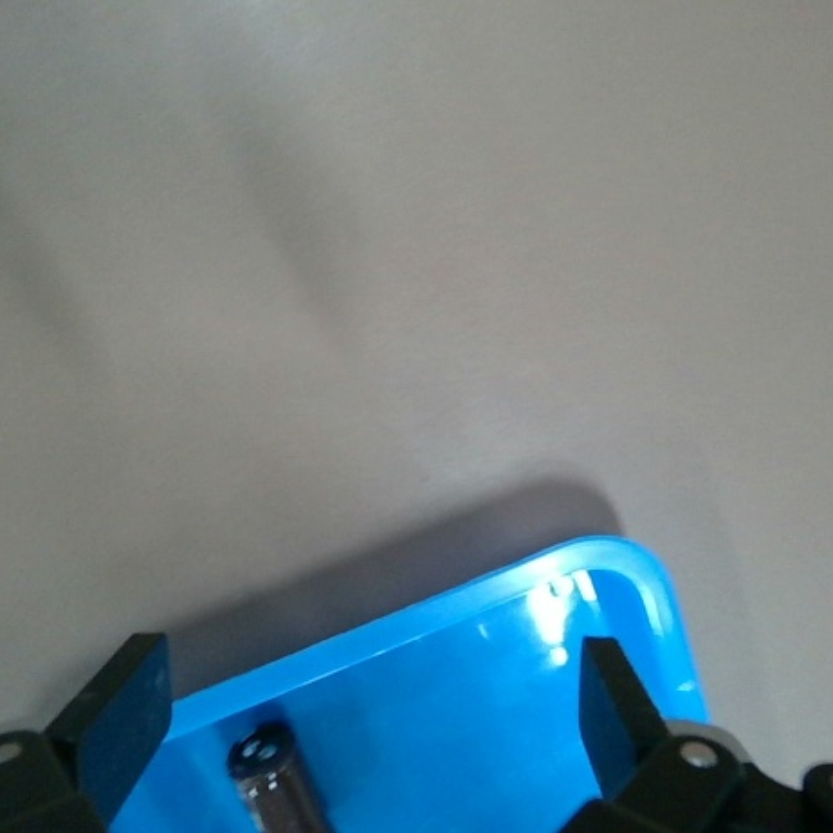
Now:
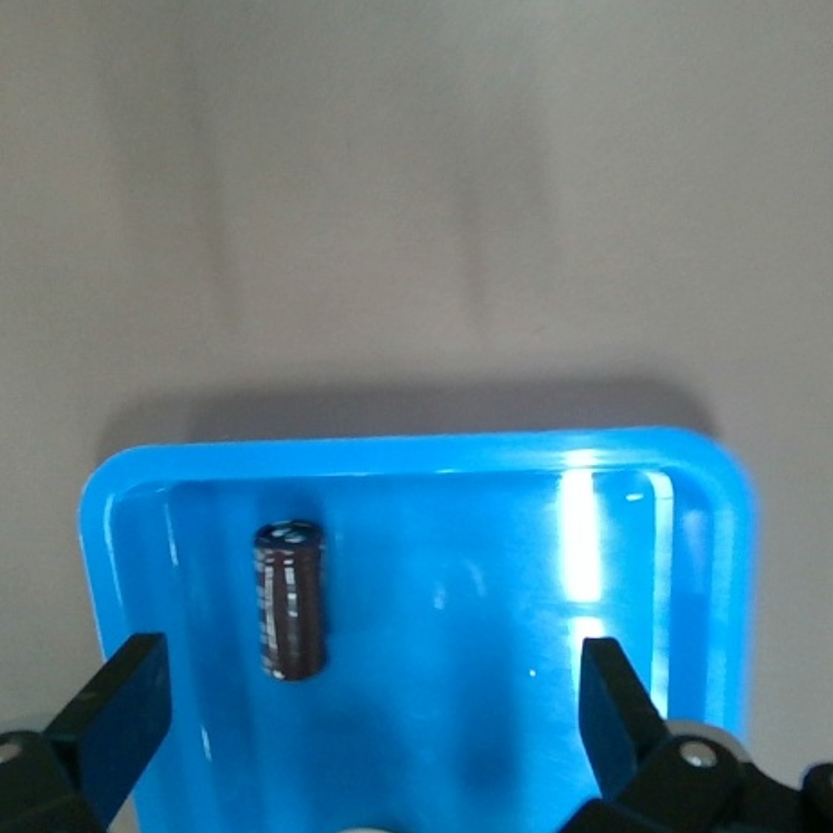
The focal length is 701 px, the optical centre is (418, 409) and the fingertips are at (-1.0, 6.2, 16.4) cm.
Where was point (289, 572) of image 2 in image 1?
[275, 789]
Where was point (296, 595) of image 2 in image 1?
[289, 805]
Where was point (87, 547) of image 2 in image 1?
out of view
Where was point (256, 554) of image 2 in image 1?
[238, 786]
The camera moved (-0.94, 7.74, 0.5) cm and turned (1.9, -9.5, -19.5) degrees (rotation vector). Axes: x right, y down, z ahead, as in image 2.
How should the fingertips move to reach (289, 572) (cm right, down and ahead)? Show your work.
Match in image 1: (275, 789)
Lens distortion: small
With the camera's turn undone = (275, 789) rotated by (-1.9, 9.5, 19.5) degrees = (270, 756)
Shift in y = 756 - 572 = 184 px
Pixels from centre = 756 - 409 = 347 px
Depth = (focal length · move down - pixels from centre · move ahead) / shift = (701 · 7.74 - 347 · 0.5) / 184 = (5425.74 - 173.5) / 184 = 5252.24 / 184 = 28.5 cm
Right of the camera = (x - centre x) · depth / focal length = (289 - 418) · 28.5 / 701 = -5.2 cm
Down from the camera = (y - centre y) · depth / focal length = (572 - 409) · 28.5 / 701 = 6.6 cm
Offset = (right, down, depth) - fingertips = (-5.2, 6.6, 28.5) - (-1.0, 6.2, 16.4) = (-4.2, 0.4, 12.1) cm
Would the fingertips close on that exact spot? no
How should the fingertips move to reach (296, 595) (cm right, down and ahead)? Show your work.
Match in image 1: (289, 805)
Lens distortion: small
With the camera's turn undone = (289, 805) rotated by (-1.9, 9.5, 19.5) degrees = (277, 777)
Shift in y = 777 - 595 = 182 px
Pixels from centre = 777 - 409 = 368 px
Depth = (focal length · move down - pixels from centre · move ahead) / shift = (701 · 7.74 - 368 · 0.5) / 182 = (5425.74 - 184) / 182 = 5241.74 / 182 = 28.8 cm
Right of the camera = (x - centre x) · depth / focal length = (296 - 418) · 28.8 / 701 = -5.0 cm
Down from the camera = (y - centre y) · depth / focal length = (595 - 409) · 28.8 / 701 = 7.6 cm
Offset = (right, down, depth) - fingertips = (-5.0, 7.6, 28.8) - (-1.0, 6.2, 16.4) = (-4.0, 1.4, 12.4) cm
Would the fingertips close on that exact spot? no
